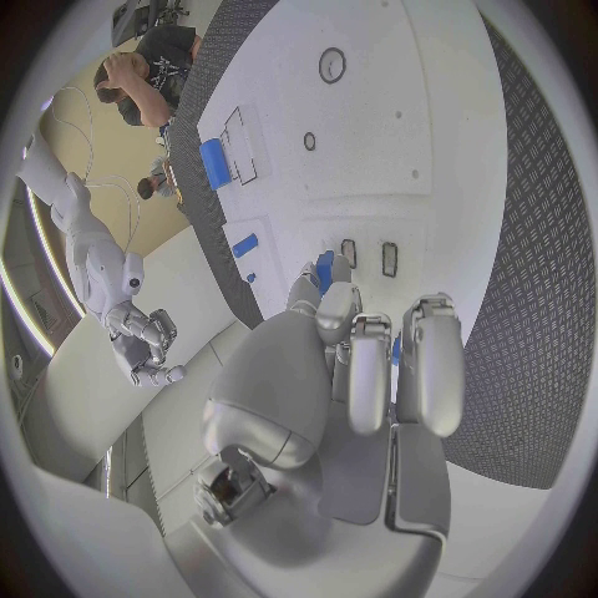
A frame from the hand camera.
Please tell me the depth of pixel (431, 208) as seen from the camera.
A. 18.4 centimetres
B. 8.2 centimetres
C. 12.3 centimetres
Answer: B
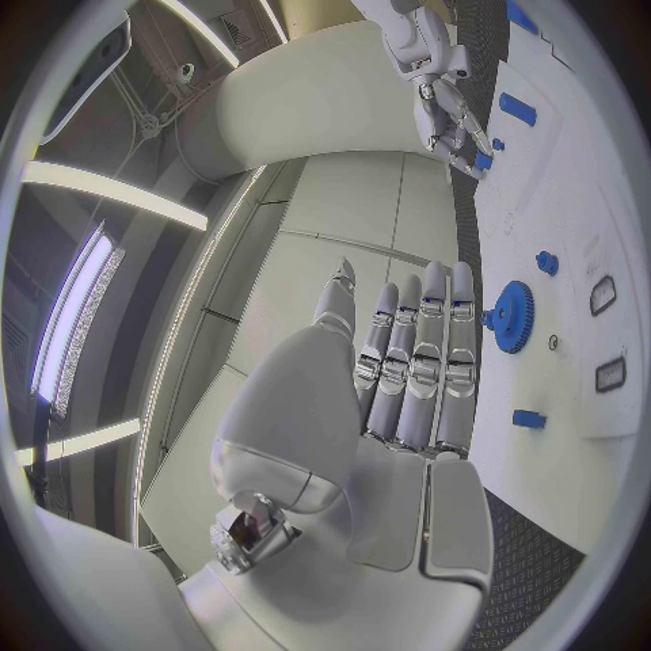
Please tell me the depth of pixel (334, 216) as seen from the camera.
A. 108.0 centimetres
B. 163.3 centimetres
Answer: A
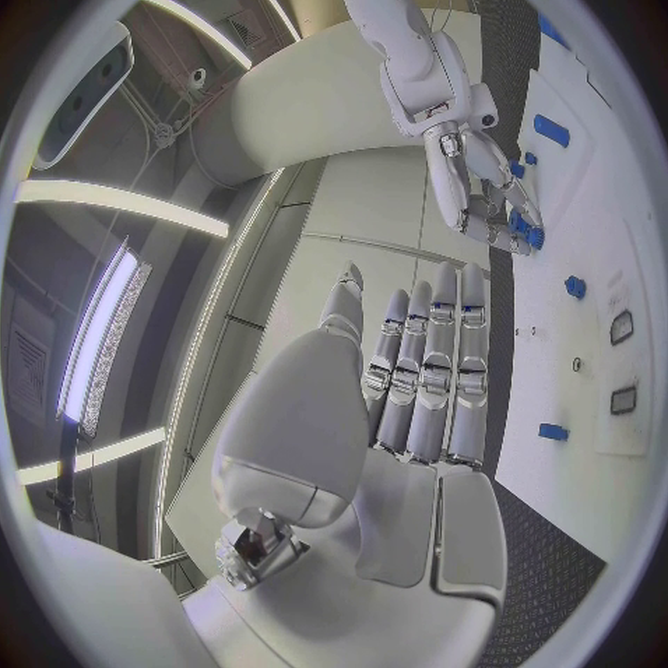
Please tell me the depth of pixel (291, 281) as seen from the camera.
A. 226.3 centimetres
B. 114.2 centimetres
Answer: B
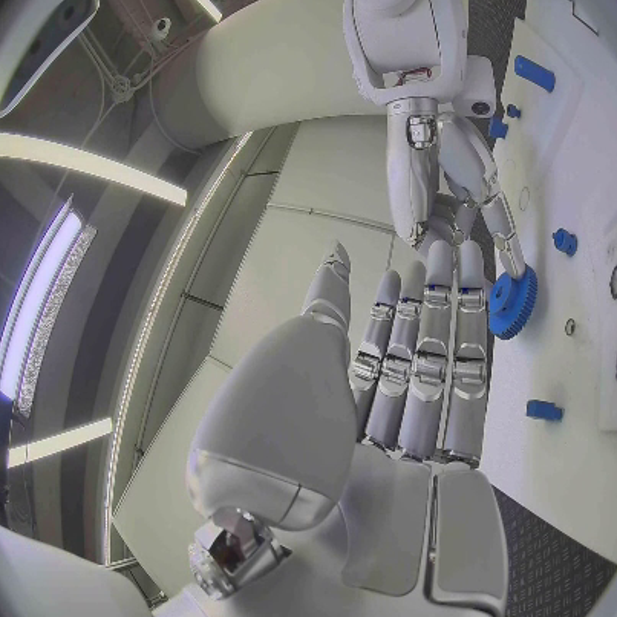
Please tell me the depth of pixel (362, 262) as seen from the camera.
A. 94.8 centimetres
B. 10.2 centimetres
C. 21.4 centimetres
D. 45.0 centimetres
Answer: A
